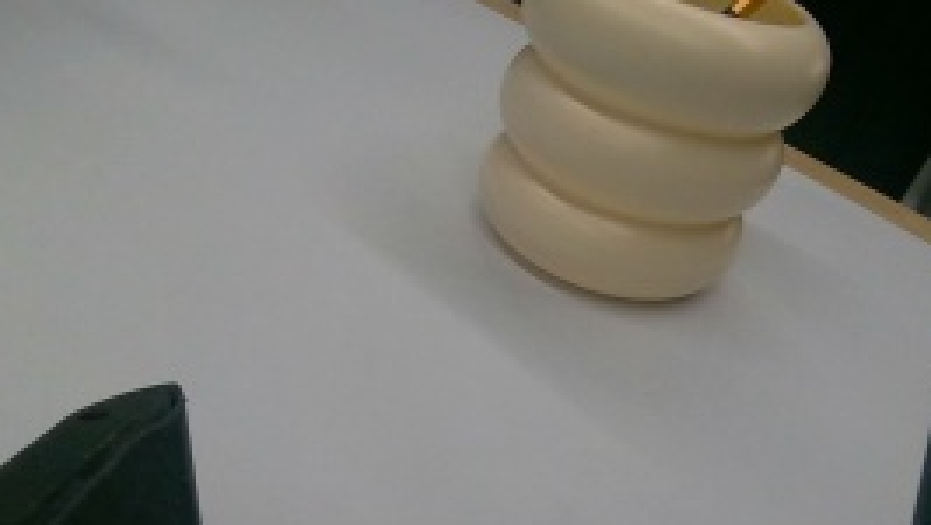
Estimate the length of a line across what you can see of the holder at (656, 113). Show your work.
Real size ~ 9.6 cm
Edges: (502, 89), (780, 161)
Size in the image = sqrt((780 - 502)**2 + (161 - 89)**2) = 287 px
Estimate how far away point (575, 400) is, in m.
0.23
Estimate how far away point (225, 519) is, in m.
0.17
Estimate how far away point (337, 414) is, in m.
0.20
